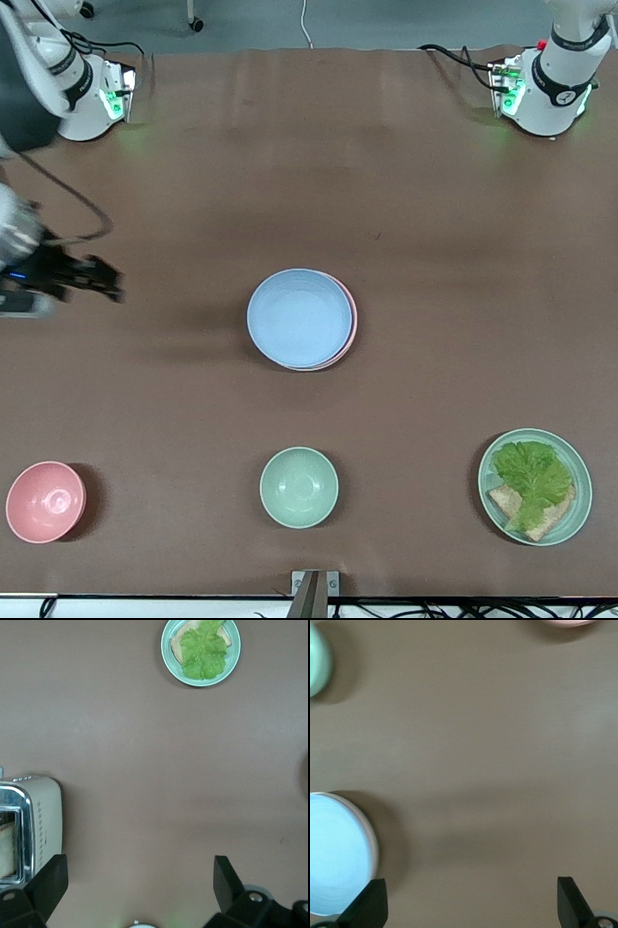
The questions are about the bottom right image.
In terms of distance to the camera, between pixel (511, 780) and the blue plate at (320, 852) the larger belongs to the blue plate at (320, 852).
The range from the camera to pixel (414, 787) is 47.1 centimetres.
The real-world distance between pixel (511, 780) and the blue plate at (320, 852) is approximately 33.6 centimetres.
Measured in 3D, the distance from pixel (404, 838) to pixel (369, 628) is 34.1 centimetres.
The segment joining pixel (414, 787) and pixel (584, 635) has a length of 33.7 centimetres.
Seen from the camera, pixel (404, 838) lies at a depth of 48.0 centimetres.
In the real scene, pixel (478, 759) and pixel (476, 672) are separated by 12.9 centimetres, point to point.
